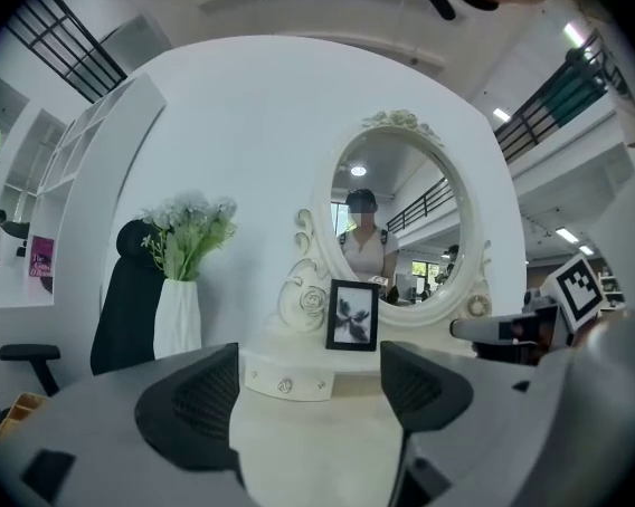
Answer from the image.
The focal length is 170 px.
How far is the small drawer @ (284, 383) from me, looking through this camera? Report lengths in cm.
26 centimetres or so.
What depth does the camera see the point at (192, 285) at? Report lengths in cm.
The depth is 21 centimetres.
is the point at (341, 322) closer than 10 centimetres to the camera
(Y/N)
N
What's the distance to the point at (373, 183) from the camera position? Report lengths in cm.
About 48 centimetres.
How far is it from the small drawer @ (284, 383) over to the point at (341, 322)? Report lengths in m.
Best guess: 0.17 metres.
